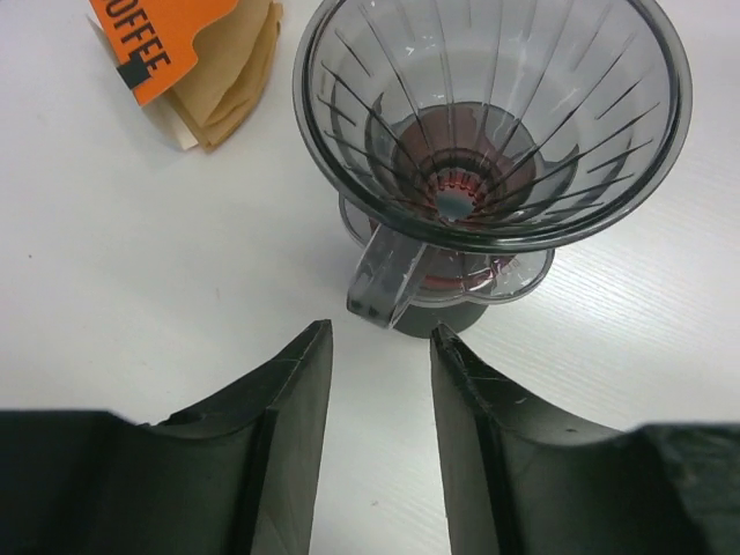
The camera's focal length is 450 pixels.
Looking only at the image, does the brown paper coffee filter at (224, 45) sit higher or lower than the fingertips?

higher

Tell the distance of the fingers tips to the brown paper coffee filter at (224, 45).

approx. 28.8 centimetres

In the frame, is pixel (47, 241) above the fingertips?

yes

